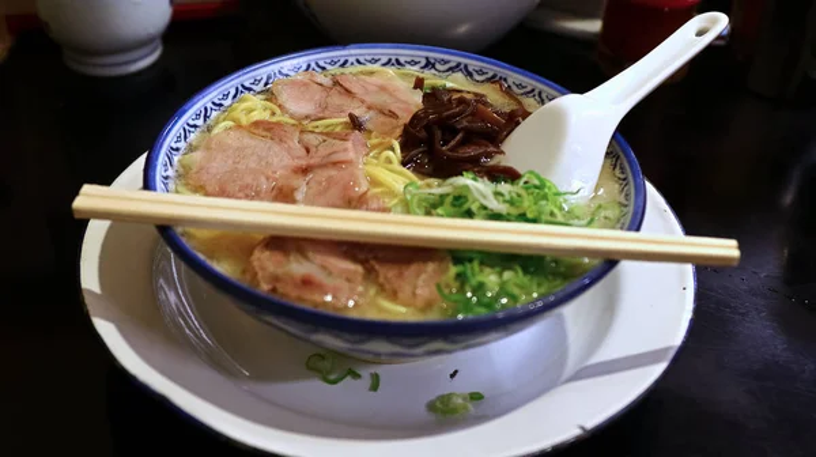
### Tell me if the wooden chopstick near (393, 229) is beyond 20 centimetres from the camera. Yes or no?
yes

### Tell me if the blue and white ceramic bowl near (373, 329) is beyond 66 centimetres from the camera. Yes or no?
no

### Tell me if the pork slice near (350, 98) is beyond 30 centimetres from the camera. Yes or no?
yes

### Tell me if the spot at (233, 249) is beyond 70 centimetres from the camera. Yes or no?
no

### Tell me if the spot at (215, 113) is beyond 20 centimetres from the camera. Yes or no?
yes

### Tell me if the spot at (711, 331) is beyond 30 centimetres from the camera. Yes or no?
yes

